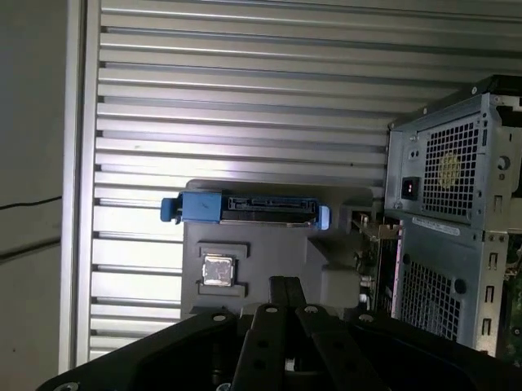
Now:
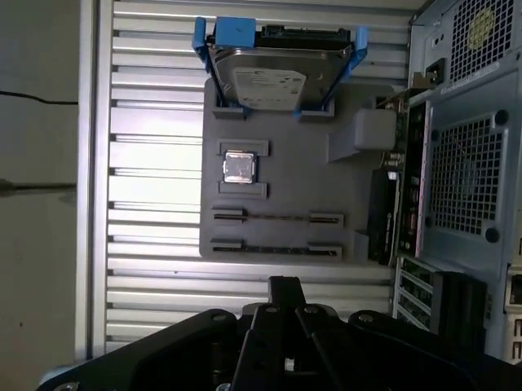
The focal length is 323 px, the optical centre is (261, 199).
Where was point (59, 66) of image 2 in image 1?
[54, 94]
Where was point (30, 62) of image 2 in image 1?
[26, 89]
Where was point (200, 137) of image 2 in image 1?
[180, 237]
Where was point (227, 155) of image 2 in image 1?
[207, 259]
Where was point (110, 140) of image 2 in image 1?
[93, 238]
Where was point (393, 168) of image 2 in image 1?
[365, 289]
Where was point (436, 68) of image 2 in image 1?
[411, 182]
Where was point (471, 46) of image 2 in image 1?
[440, 183]
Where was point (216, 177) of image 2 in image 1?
[196, 277]
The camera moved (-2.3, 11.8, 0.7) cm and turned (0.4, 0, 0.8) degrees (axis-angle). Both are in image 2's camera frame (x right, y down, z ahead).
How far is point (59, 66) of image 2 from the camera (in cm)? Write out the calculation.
In image 1: (54, 94)
Lens distortion: small
Corrected for the turn = (54, 94) rotated by (-0.4, 0, -0.8) degrees = (53, 99)
Disparity in y = 99 - 66 = 33 px
Pixels from centre = 99 - 199 = -100 px
Depth = (focal length * move down - pixels from centre * move ahead) / disparity = (323 * 11.8 - (-100) * 0.7) / 33 = (3811.4 - (-70)) / 33 = 3881.4 / 33 = 117.6 cm
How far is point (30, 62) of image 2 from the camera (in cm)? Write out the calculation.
In image 1: (26, 89)
Lens distortion: small
Corrected for the turn = (26, 89) rotated by (-0.4, 0, -0.8) degrees = (25, 95)
Disparity in y = 95 - 62 = 33 px
Pixels from centre = 95 - 199 = -104 px
Depth = (focal length * move down - pixels from centre * move ahead) / disparity = (323 * 11.8 - (-104) * 0.7) / 33 = (3811.4 - (-72.8)) / 33 = 3884.2 / 33 = 117.7 cm
